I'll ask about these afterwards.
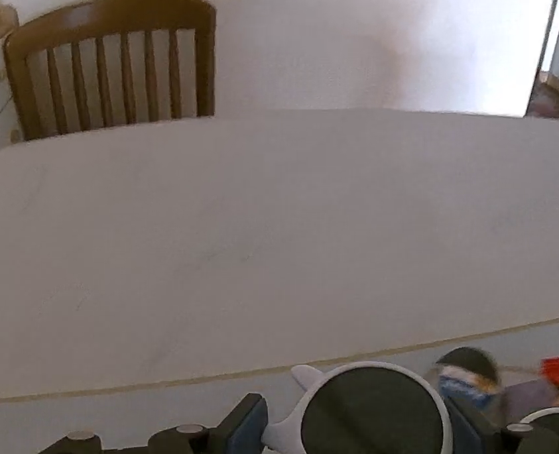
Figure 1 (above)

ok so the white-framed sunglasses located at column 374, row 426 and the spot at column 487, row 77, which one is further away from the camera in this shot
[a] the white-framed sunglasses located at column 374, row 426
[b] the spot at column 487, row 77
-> b
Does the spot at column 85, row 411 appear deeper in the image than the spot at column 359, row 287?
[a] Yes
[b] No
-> b
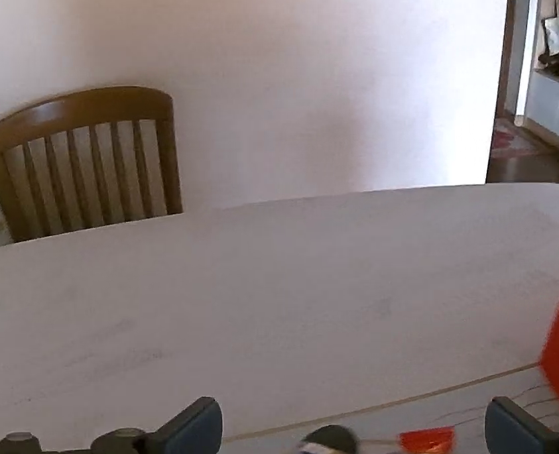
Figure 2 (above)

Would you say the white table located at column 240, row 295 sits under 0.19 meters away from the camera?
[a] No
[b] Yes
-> a
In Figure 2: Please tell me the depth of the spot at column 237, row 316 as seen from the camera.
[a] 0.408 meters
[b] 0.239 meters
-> a
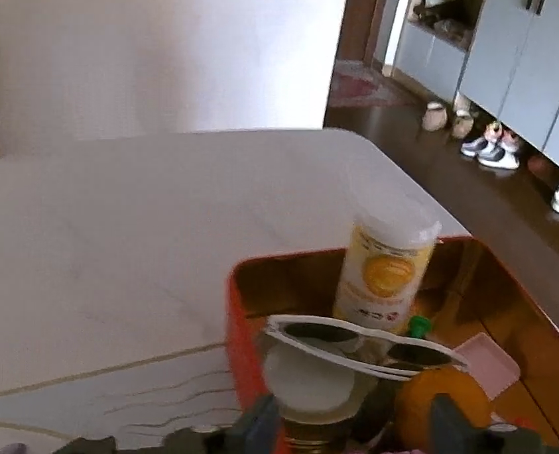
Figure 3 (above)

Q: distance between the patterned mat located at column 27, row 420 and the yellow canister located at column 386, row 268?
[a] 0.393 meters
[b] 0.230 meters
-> b
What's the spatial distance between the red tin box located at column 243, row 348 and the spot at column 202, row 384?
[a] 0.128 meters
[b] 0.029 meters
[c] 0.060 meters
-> c
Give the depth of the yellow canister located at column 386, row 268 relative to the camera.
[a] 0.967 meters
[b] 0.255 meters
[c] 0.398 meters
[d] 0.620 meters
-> b
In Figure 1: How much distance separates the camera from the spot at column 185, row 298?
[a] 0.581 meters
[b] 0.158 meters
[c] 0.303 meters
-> c
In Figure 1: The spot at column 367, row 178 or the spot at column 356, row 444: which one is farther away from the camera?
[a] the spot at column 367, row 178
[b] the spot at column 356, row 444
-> a
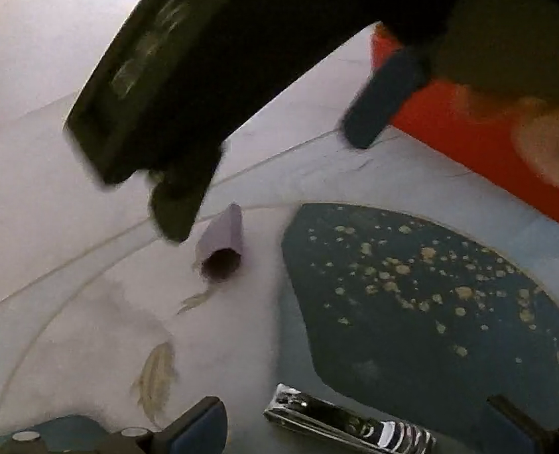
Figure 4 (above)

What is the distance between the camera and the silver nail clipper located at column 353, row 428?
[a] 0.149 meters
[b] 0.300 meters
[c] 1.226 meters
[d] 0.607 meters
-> a
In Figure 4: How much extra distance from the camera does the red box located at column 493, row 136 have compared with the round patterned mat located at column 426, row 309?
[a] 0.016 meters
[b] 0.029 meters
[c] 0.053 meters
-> c
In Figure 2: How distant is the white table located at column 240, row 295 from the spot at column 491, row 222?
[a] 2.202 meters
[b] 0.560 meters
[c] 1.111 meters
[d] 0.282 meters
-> d
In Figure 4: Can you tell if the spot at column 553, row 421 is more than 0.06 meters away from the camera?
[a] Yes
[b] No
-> a
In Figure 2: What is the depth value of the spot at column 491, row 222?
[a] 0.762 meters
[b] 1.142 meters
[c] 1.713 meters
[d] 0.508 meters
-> d
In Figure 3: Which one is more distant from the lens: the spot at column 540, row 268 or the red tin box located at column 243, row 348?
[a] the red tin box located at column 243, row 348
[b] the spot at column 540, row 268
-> b
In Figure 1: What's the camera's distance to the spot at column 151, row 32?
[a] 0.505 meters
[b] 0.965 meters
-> b
